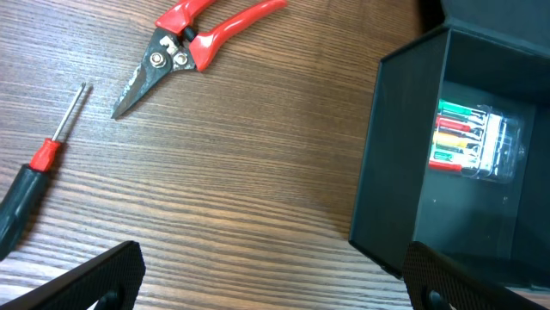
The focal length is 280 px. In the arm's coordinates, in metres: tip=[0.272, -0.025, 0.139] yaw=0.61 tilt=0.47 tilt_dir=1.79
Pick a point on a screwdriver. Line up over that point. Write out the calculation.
Screwdriver: pixel (27, 189)
Going straight down, the gripper lands at: (241, 189)
Gap right in the image ≈ -0.157 m
Gap up in the image ≈ 0.005 m
Image right, in the arm's axes = (cos(yaw), sin(yaw)) = (cos(0.61), sin(0.61)) = (0.820, 0.573)
Image up, in the arm's axes = (-sin(yaw), cos(yaw)) = (-0.573, 0.820)
Move = gap right × image right + gap up × image up = -0.157 × (0.820, 0.573) + 0.005 × (-0.573, 0.820) = (-0.132, -0.086) m
Goal = tip + move = (0.272, -0.025) + (-0.132, -0.086) = (0.140, -0.111) m
Length of the move = √((-0.132)² + (-0.086)²) = 0.158 m
Lined up already (within 0.02 m)? 0.158 ≥ 0.02, so no
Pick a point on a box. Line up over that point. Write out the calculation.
Box: pixel (476, 63)
Going straight down, the gripper lands at: (241, 189)
Gap right in the image ≈ 0.194 m
Gap up in the image ≈ 0.111 m
Image right, in the arm's axes = (cos(yaw), sin(yaw)) = (cos(0.61), sin(0.61)) = (0.820, 0.573)
Image up, in the arm's axes = (-sin(yaw), cos(yaw)) = (-0.573, 0.820)
Move = gap right × image right + gap up × image up = 0.194 × (0.820, 0.573) + 0.111 × (-0.573, 0.820) = (0.095, 0.202) m
Goal = tip + move = (0.272, -0.025) + (0.095, 0.202) = (0.367, 0.177) m
Length of the move = √(0.095² + 0.202²) = 0.223 m
Lined up already (within 0.02 m)? 0.223 ≥ 0.02, so no
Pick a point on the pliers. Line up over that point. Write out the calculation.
Pliers: pixel (168, 57)
Going straight down, the gripper lands at: (241, 189)
Gap right in the image ≈ -0.059 m
Gap up in the image ≈ 0.108 m
Image right, in the arm's axes = (cos(yaw), sin(yaw)) = (cos(0.61), sin(0.61)) = (0.820, 0.573)
Image up, in the arm's axes = (-sin(yaw), cos(yaw)) = (-0.573, 0.820)
Move = gap right × image right + gap up × image up = -0.059 × (0.820, 0.573) + 0.108 × (-0.573, 0.820) = (-0.110, 0.055) m
Goal = tip + move = (0.272, -0.025) + (-0.110, 0.055) = (0.162, 0.030) m
Length of the move = √((-0.110)² + 0.055²) = 0.123 m
Lined up already (within 0.02 m)? 0.123 ≥ 0.02, so no
